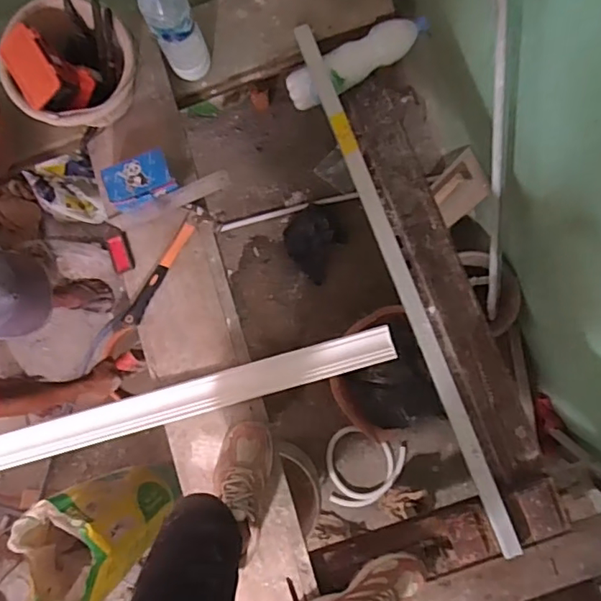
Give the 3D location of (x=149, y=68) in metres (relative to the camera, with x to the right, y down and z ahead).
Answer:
(-0.328, -0.505, 1.188)

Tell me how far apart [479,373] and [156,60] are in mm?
981

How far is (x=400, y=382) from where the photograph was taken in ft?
5.638

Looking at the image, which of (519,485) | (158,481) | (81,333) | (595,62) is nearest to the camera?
(595,62)

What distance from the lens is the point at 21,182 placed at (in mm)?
1934

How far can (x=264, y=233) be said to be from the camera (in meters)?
1.959

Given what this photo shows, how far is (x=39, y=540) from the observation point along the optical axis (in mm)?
1438

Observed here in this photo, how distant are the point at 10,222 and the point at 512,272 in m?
1.758

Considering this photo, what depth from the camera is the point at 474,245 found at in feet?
6.015

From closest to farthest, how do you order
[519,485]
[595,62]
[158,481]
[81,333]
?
[595,62]
[519,485]
[158,481]
[81,333]

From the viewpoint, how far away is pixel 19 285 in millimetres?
1009

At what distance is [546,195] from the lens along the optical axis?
1.347 meters

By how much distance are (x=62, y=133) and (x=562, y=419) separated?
1626 millimetres

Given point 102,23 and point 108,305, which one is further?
point 108,305

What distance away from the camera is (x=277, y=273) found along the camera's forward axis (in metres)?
1.932

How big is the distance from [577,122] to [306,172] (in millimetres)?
1030

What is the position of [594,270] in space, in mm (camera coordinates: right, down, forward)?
(693, -70, 1285)

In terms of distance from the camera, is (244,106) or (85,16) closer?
(85,16)

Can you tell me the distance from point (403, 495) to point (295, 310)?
69.5 centimetres

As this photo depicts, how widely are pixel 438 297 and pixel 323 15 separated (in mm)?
677

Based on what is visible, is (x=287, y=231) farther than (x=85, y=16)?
Yes

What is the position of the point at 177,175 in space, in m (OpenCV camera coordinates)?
(-0.267, -0.270, 1.182)

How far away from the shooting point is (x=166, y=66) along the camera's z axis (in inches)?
46.97
